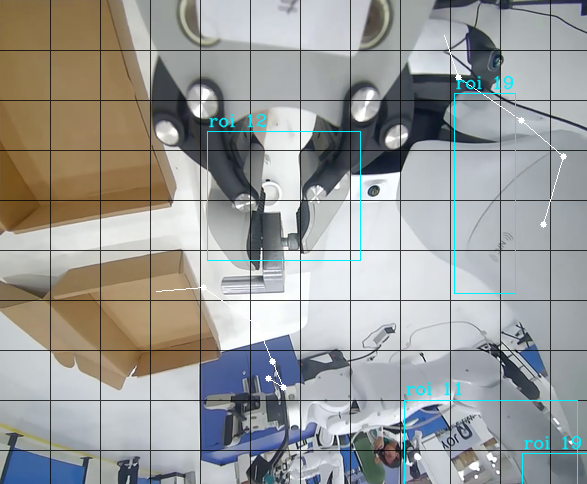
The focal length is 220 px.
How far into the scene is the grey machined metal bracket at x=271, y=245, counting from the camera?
129 mm
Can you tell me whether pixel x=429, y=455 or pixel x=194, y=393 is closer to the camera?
pixel x=194, y=393
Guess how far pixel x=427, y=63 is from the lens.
631 mm
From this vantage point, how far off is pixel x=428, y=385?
418 mm
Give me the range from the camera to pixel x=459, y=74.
663 mm
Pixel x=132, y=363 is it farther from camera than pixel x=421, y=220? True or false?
true
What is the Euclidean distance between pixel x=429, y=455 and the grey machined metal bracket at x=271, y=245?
6093 mm
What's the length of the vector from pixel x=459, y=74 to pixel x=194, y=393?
3234 mm
